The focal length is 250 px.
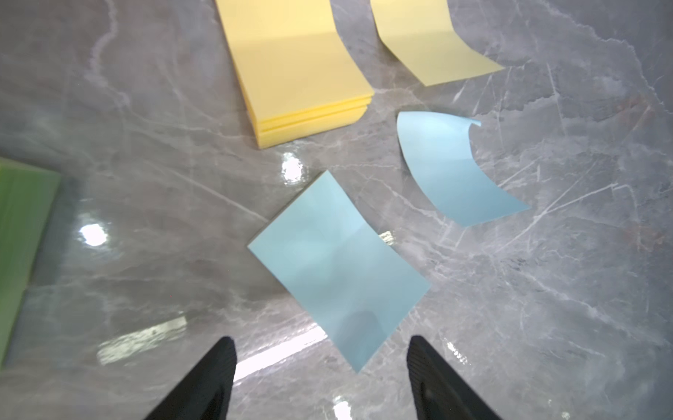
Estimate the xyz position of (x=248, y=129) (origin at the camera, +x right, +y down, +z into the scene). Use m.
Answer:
(-0.043, -0.036, 0.117)

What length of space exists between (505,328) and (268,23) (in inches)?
9.14

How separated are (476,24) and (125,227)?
221 millimetres

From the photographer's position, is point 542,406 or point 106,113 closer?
point 106,113

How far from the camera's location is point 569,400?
0.707ft

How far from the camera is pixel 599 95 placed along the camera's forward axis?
204 millimetres

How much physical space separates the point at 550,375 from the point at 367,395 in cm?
16.1

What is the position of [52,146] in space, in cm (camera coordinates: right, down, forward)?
(-11.3, -2.4, 9.2)

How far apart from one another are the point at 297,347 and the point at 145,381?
70 millimetres

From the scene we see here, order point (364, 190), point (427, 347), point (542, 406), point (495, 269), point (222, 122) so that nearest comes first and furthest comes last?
point (427, 347), point (222, 122), point (364, 190), point (495, 269), point (542, 406)

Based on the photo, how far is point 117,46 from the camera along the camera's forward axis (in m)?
0.10

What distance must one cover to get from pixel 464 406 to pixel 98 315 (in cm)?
13.9

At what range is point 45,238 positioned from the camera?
0.09m

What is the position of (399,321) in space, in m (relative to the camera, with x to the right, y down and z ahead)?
(0.029, 0.049, 0.117)

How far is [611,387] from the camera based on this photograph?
0.23 metres

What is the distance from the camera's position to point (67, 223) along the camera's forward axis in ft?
0.31

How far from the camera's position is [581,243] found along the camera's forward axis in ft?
0.68

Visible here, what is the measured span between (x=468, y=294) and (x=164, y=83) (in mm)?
205

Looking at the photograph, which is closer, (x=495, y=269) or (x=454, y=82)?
(x=454, y=82)

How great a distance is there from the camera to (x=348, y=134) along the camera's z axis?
0.443ft

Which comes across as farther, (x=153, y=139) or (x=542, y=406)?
(x=542, y=406)

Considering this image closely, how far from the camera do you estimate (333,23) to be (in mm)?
120

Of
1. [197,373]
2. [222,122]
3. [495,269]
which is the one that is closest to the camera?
[197,373]
